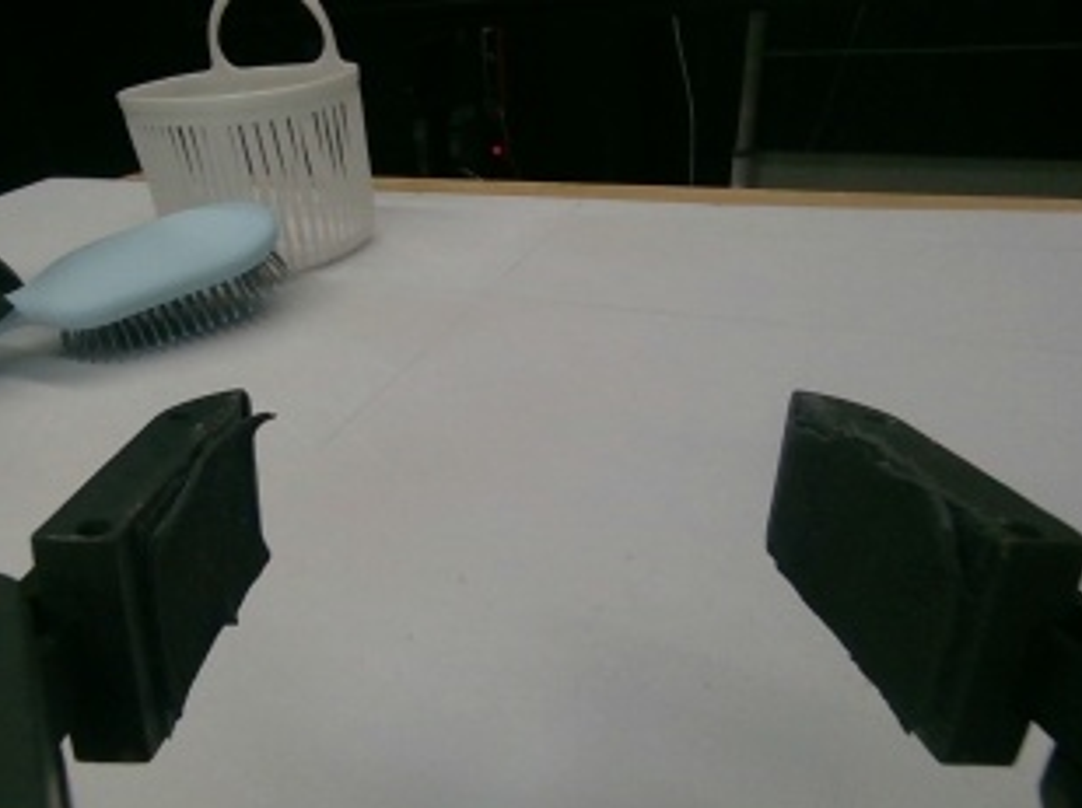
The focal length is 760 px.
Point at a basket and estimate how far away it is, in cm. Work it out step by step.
Pixel: (246, 131)
Opposite edges: (136, 150), (362, 122)
Span in the image = √((362 - 136)² + (150 - 122)²) = 228 px
Actual span ≈ 11.8 cm
Depth = focal length × actual span / span in the image = 760 × 11.8 / 228 = 39.3 cm
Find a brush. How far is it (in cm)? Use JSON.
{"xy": [162, 281], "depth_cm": 31.7}
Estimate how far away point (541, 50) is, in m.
1.783
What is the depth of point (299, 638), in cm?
19.3
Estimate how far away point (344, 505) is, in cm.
23.6
